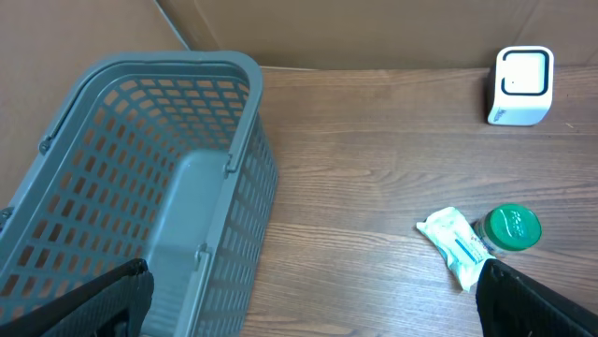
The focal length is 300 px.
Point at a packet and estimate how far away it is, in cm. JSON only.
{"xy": [447, 229], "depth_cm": 51.4}
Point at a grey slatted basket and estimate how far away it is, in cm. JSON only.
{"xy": [148, 186], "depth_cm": 59.0}
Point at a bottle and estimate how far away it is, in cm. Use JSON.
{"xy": [507, 229], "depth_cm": 43.1}
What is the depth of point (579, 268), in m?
0.465
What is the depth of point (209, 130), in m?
0.592
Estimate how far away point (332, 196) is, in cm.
59.5
